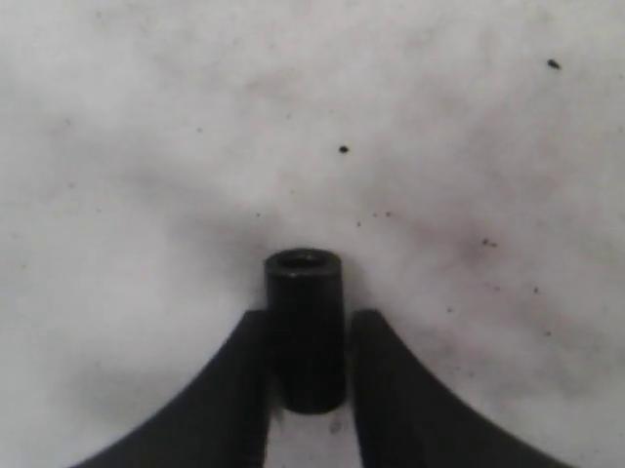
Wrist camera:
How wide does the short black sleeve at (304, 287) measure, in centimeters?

1.6 cm

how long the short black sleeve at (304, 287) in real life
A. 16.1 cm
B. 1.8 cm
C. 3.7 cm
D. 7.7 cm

C.

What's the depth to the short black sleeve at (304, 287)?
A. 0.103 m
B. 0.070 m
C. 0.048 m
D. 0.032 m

A.

